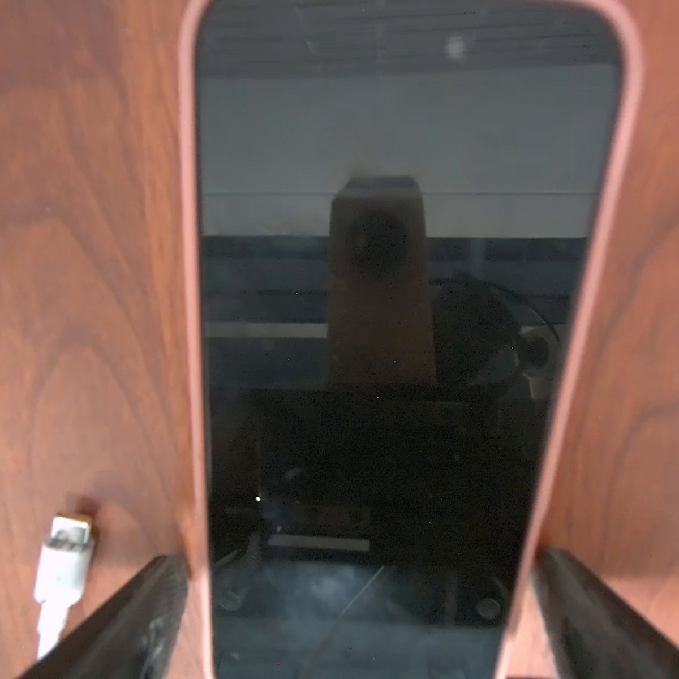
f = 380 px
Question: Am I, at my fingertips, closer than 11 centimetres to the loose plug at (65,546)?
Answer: Yes.

